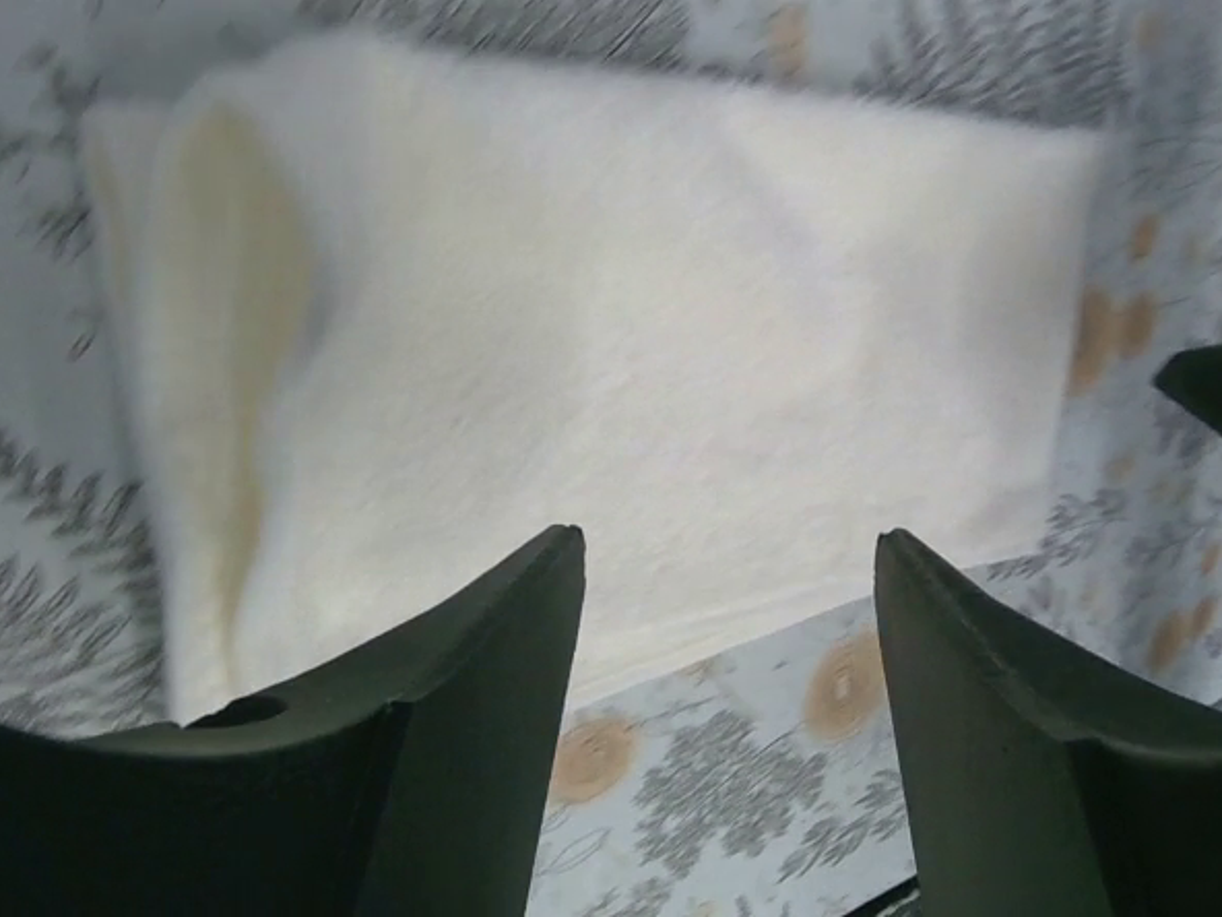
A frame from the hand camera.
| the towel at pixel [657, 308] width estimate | 0.167 m |
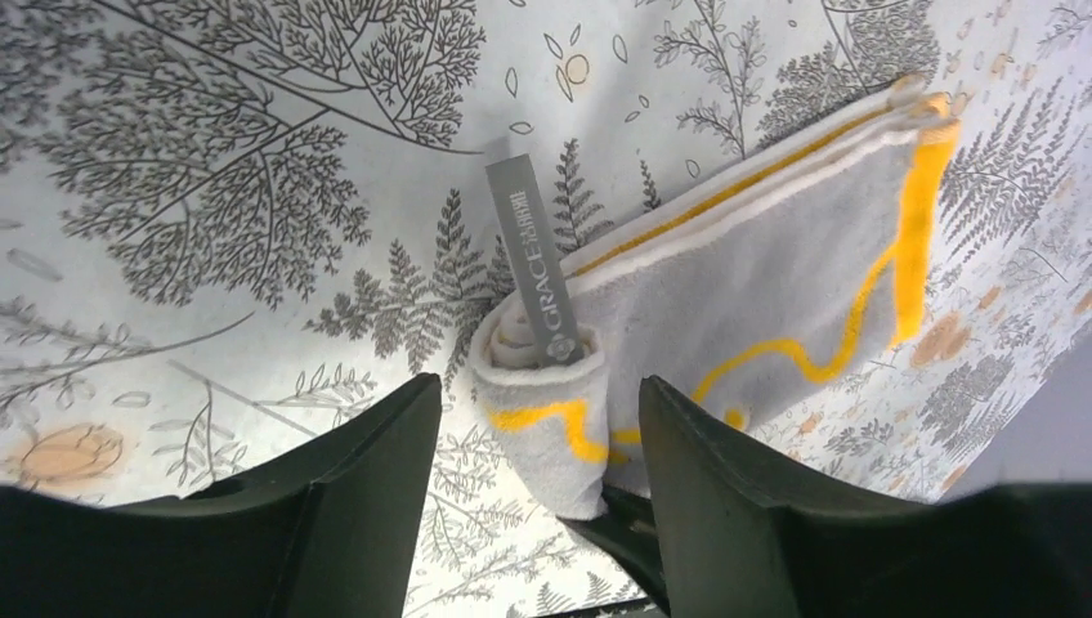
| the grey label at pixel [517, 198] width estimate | 0.013 m |
